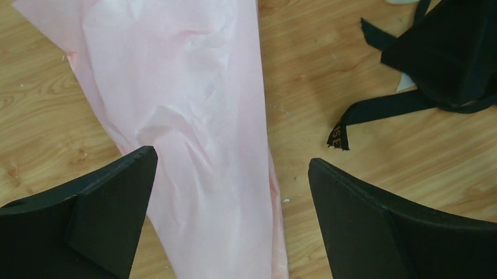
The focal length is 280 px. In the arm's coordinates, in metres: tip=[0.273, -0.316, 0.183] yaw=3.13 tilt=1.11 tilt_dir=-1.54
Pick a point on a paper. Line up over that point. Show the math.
Paper: pixel (153, 30)
Going straight down, the gripper lands at: (240, 176)
Gap right in the image ≈ -0.086 m
Gap up in the image ≈ 0.140 m
Image right, in the arm's axes = (cos(yaw), sin(yaw)) = (cos(3.13), sin(3.13)) = (-1.000, 0.012)
Image up, in the arm's axes = (-sin(yaw), cos(yaw)) = (-0.012, -1.000)
Move = gap right * image right + gap up * image up = -0.086 * (-1.000, 0.012) + 0.140 * (-0.012, -1.000) = (0.084, -0.141) m
Target = tip + move = (0.273, -0.316) + (0.084, -0.141) = (0.357, -0.457) m
Distance to move = sqrt(0.084^2 + (-0.141)^2) = 0.164 m
Lined up already (within 0.02 m)? 0.164 >= 0.02, so no
